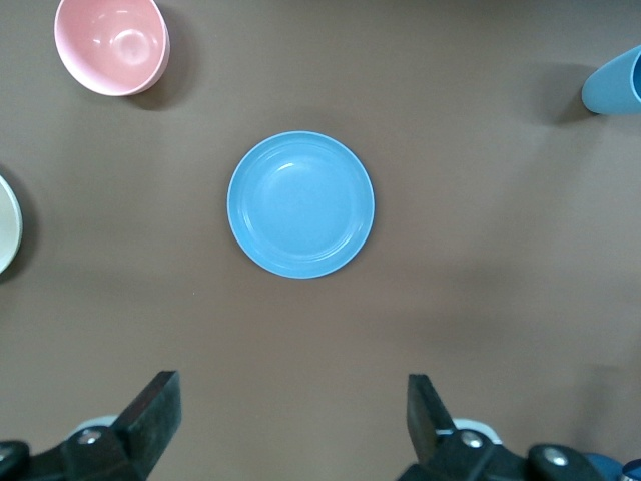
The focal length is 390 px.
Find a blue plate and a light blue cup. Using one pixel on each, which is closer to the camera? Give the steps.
Blue plate: at (301, 194), depth ≈ 54.2 cm
Light blue cup: at (611, 92), depth ≈ 45.9 cm
Depths: 45.9 < 54.2
Closer: light blue cup
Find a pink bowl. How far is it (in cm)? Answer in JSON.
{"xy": [112, 42], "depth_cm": 50.3}
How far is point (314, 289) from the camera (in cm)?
57.1
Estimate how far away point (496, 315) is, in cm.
57.1
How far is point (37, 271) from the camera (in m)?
0.577
